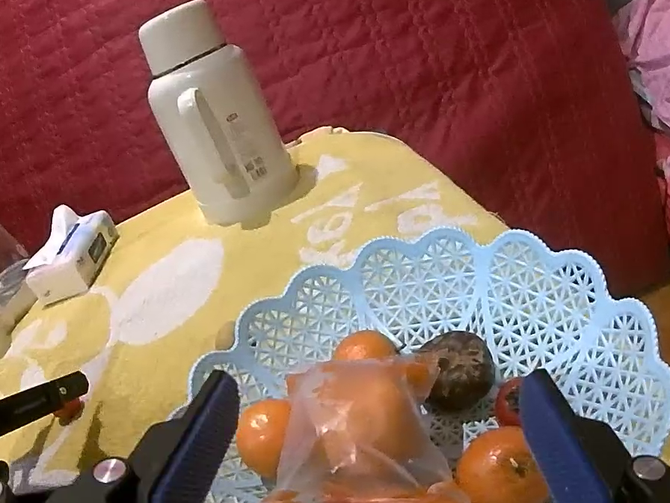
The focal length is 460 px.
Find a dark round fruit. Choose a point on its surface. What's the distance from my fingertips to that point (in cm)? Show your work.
Where the fingertips would meet: pixel (379, 385), depth ≈ 12.9 cm
Dark round fruit: pixel (464, 381), depth ≈ 20.6 cm
Forward = object depth − fingertip depth = 20.6 − 12.9 = 7.7 cm
Right of the fingertips ≈ 4.0 cm
Down from the fingertips ≈ 2.0 cm
Straight-line distance = √(forward² + right² + down²) = √(7.7² + 4.0² + 2.0²) = 8.9 cm
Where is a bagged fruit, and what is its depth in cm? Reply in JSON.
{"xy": [361, 455], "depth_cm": 15.6}
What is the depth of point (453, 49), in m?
0.939
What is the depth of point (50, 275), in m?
0.466
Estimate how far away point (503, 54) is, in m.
0.949
